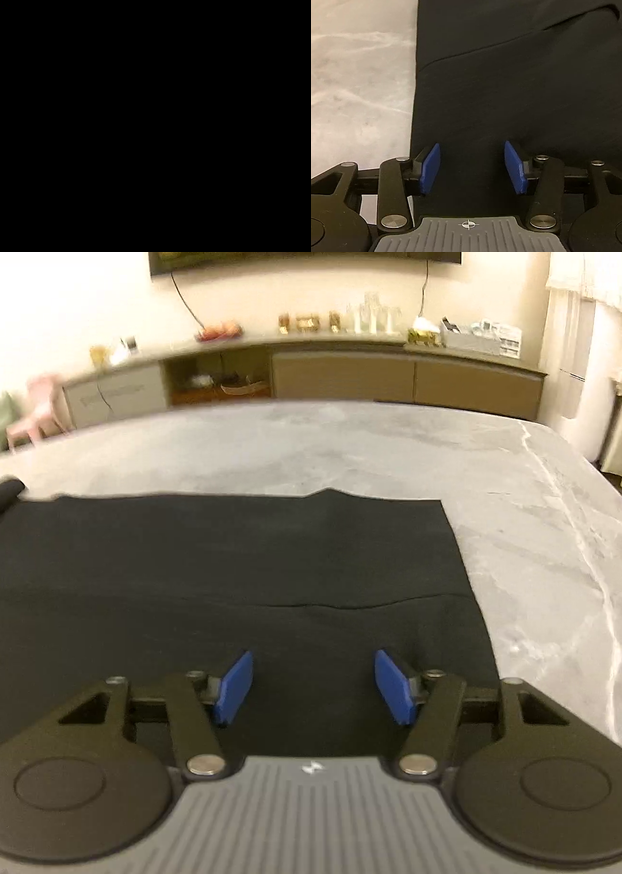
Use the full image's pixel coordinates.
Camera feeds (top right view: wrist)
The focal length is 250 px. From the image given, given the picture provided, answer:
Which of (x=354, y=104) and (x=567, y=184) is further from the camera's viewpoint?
(x=354, y=104)

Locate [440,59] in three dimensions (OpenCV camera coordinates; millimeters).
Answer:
(-21, -54, 202)

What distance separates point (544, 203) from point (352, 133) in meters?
0.19

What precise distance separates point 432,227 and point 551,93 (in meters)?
0.13

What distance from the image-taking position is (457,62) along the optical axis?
197 mm

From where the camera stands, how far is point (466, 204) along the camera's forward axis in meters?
0.15

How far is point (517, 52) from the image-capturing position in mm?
192

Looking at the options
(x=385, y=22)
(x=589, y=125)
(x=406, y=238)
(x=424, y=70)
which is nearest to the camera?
(x=406, y=238)

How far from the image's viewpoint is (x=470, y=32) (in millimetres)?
216

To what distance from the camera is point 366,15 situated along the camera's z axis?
319 mm

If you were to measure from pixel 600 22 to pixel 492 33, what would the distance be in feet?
0.32

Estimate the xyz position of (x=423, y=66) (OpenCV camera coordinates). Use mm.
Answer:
(-35, -49, 204)

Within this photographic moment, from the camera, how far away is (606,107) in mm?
153

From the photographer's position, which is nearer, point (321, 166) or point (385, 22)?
point (321, 166)

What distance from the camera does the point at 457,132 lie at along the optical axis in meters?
0.17

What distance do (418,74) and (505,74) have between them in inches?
2.77

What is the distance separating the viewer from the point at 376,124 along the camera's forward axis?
21.4 cm

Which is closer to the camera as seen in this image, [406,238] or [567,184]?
[406,238]

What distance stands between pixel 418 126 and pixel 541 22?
147mm

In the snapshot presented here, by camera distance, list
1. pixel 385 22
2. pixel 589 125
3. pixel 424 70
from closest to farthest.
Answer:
1. pixel 589 125
2. pixel 424 70
3. pixel 385 22

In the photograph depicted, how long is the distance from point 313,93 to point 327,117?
0.06m

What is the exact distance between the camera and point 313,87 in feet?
0.87

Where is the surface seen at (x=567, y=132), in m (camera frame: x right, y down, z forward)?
(0.065, 0.005, 0.154)
